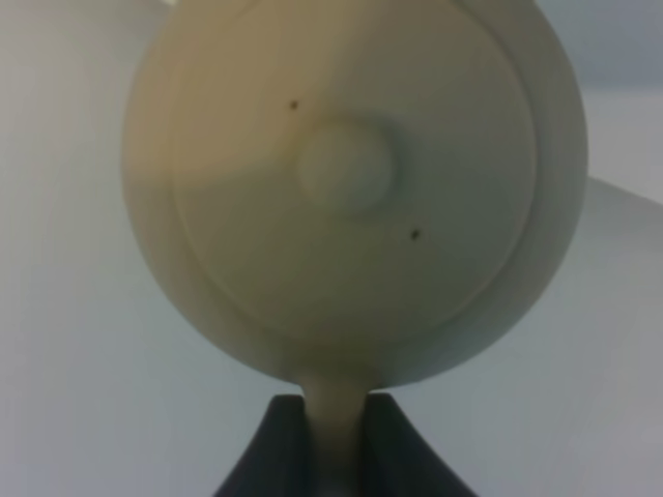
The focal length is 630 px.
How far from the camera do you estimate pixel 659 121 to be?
239 millimetres

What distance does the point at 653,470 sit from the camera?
30.0 centimetres

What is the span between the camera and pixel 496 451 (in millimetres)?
291

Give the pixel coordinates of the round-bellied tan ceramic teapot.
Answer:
[352,186]

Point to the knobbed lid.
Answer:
(344, 167)

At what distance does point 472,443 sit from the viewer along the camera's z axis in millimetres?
290

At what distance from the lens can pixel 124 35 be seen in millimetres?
272
